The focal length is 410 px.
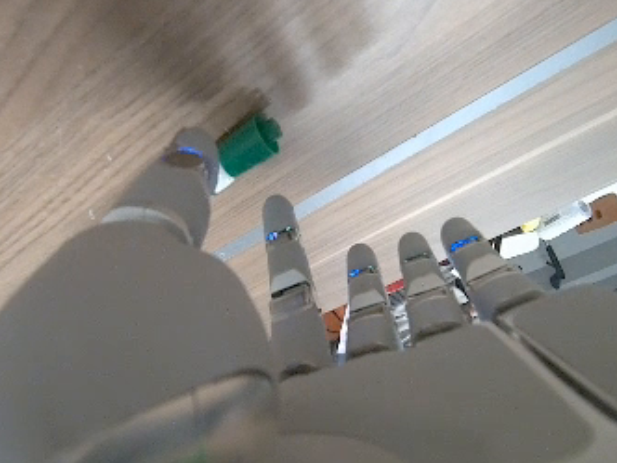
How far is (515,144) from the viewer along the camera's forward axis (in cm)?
29.3

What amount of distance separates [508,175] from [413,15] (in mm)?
209

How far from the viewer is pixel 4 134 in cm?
14.4

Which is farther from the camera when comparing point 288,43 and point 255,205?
point 255,205

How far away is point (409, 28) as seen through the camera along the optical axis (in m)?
0.171

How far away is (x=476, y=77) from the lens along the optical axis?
0.702 ft

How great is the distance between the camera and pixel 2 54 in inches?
4.75

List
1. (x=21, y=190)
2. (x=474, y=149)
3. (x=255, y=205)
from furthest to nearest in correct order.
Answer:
(x=474, y=149), (x=255, y=205), (x=21, y=190)

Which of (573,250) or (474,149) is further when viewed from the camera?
(573,250)

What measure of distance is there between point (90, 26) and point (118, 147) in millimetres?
53

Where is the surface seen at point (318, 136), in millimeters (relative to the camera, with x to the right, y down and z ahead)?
(4, -44, 212)

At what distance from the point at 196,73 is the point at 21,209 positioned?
105 millimetres

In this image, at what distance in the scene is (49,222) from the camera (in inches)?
7.61

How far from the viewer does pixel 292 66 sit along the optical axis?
0.546 ft

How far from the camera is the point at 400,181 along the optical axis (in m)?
0.284

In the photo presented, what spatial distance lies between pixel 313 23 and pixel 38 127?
0.108 m

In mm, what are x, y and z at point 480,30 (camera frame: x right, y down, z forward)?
(72, -78, 187)
